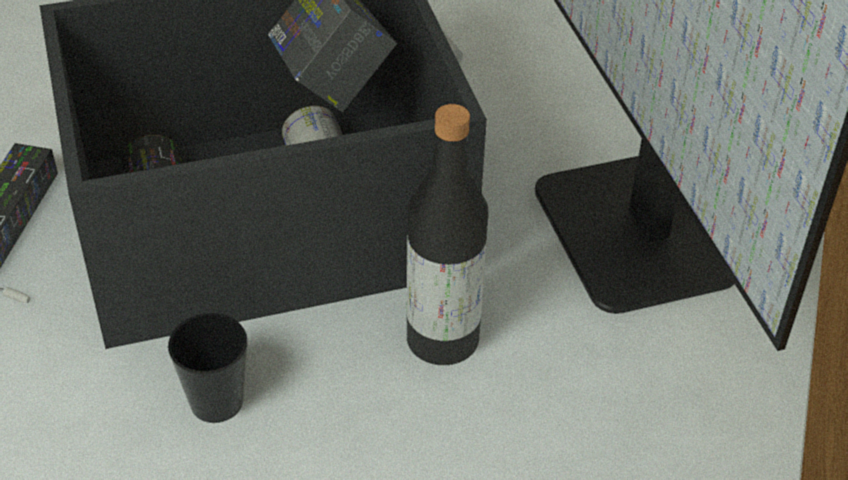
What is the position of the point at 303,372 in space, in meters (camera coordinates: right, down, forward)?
(-0.122, 0.134, 1.350)

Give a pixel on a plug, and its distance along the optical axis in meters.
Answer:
(15, 295), 1.403 meters

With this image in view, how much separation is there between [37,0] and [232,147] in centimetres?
41.3

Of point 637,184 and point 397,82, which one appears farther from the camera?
point 397,82

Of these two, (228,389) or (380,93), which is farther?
(380,93)

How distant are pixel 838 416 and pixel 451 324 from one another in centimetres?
108.8

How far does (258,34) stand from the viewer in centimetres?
150.0

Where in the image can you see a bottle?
[446, 250]

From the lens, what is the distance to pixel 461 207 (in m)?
1.22

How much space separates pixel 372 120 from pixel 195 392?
0.49m

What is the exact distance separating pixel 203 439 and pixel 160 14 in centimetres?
47.0

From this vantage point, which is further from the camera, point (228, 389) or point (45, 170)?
point (45, 170)

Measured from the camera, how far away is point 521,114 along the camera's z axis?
163.9 centimetres

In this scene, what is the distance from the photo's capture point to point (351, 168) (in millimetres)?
1287

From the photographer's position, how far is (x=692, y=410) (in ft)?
4.35

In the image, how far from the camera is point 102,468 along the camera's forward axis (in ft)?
4.15

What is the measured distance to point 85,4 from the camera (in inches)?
55.58

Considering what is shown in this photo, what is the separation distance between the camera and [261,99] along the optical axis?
156.6 centimetres

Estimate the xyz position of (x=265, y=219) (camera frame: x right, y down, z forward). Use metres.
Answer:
(-0.155, -0.020, 1.302)
